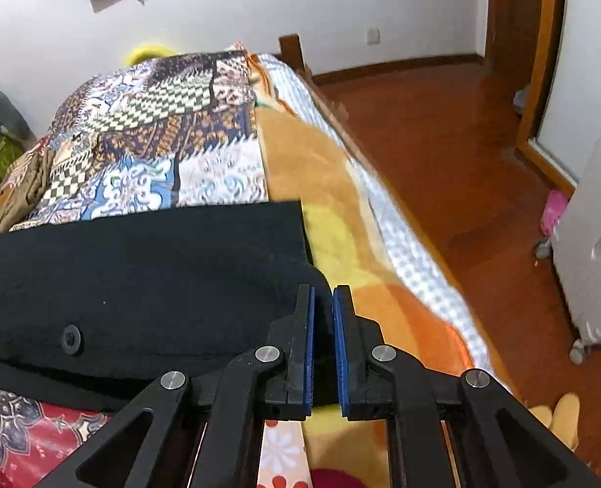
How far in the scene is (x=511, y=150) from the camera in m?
1.01

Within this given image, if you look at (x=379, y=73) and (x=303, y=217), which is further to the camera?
(x=379, y=73)

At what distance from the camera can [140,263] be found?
21.4 cm

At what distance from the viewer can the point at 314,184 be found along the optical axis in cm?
29.5

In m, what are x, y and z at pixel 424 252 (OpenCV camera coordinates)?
(0.157, 0.012, 0.362)

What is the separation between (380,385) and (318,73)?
1.79 meters

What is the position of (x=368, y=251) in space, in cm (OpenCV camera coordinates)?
(6.2, 0.7, 27.2)

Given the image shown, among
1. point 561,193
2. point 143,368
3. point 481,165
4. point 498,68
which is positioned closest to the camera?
point 143,368

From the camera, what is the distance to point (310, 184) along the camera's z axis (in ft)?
0.97

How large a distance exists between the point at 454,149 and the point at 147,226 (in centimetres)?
118.1

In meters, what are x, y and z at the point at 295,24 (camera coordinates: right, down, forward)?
(-0.047, -1.146, 1.279)

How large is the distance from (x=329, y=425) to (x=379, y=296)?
9.8 centimetres

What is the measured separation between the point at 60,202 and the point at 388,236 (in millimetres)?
453

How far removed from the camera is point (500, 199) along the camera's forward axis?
0.88 meters

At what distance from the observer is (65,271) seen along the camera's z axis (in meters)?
0.21

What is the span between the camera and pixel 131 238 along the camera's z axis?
0.23 metres

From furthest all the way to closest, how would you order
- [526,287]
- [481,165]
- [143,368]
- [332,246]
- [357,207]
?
[481,165], [526,287], [357,207], [332,246], [143,368]

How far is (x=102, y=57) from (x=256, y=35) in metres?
0.84

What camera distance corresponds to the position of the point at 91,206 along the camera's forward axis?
30.8 cm

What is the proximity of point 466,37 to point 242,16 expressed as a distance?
1498mm

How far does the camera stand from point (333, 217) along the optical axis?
277mm

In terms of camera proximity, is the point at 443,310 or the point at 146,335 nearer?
the point at 146,335

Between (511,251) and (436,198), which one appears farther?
(436,198)
